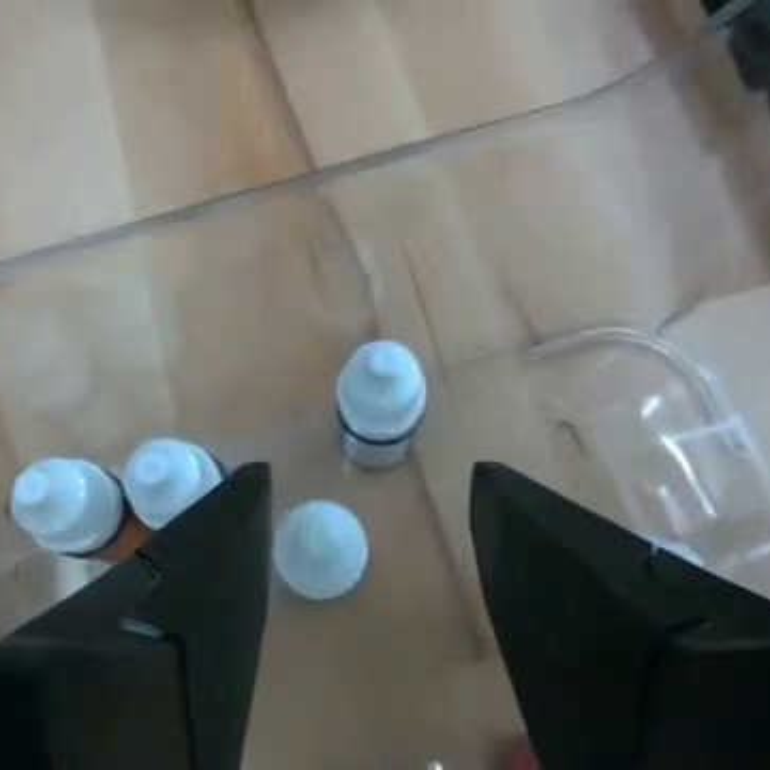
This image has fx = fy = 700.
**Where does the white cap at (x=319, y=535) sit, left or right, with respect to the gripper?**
Left.

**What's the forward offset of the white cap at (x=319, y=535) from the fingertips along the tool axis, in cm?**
Approximately 1.2 centimeters.

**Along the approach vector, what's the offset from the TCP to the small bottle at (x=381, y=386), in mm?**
Approximately 27 millimeters.

